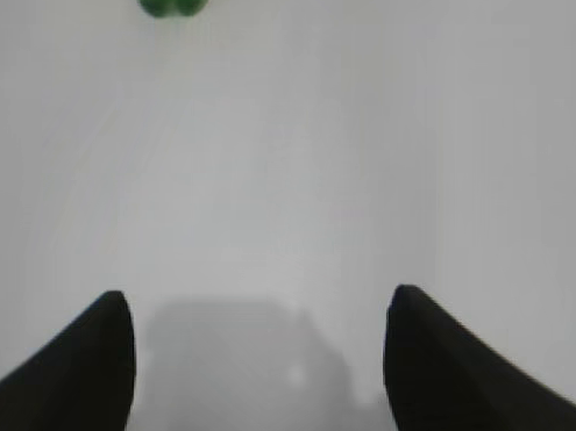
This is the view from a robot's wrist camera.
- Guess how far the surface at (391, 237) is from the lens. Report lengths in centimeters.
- The camera sees the surface at (391, 237) at a depth of 35.8 centimeters.
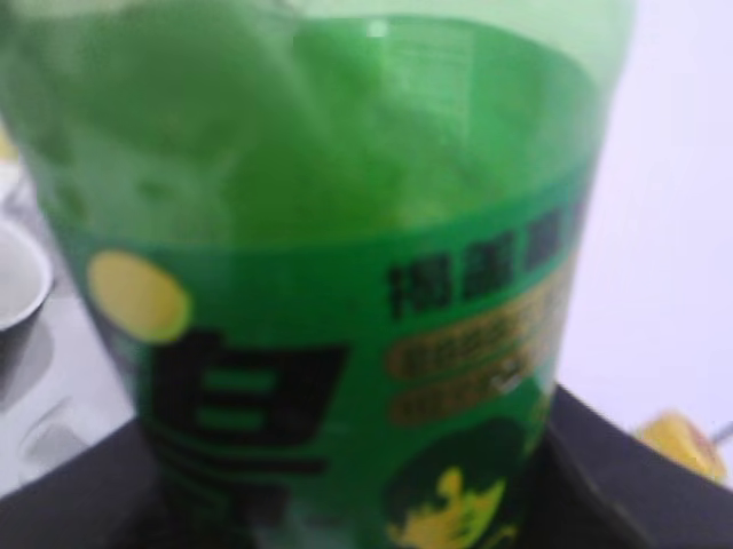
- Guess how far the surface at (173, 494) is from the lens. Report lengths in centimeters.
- The camera sees the surface at (173, 494) at a depth of 7.0 centimeters.
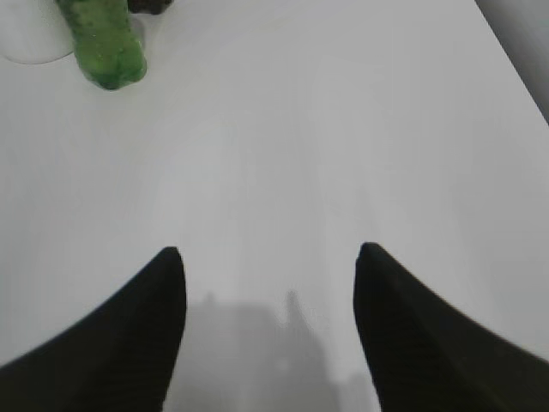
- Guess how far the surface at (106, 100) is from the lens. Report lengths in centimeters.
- The camera sees the surface at (106, 100) at a depth of 38.9 centimeters.
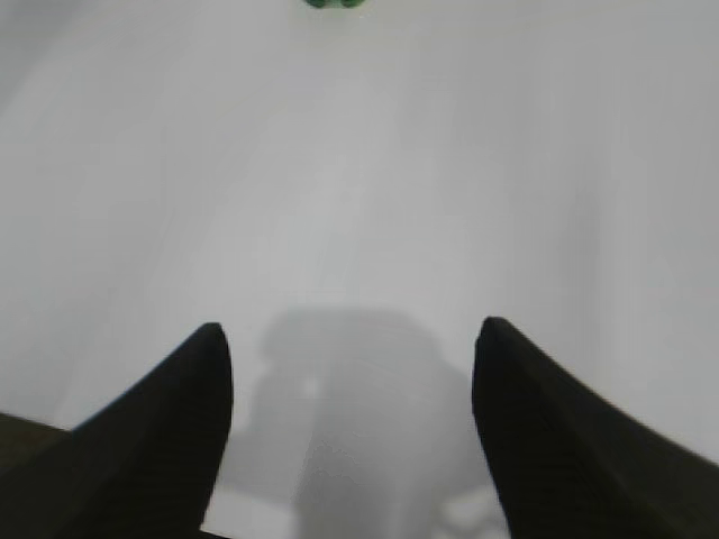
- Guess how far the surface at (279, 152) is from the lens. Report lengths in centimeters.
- The camera sees the surface at (279, 152) at a depth of 32.8 centimeters.
